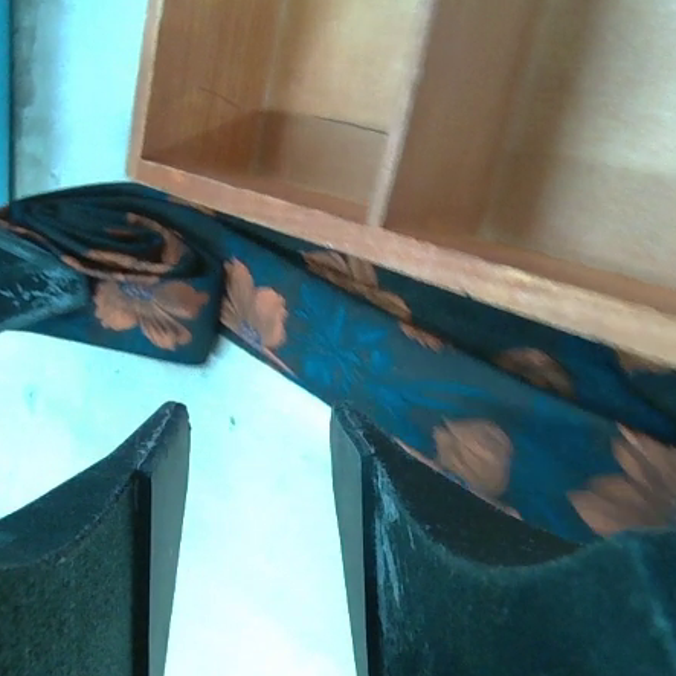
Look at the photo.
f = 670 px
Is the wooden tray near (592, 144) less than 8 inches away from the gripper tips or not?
Yes.
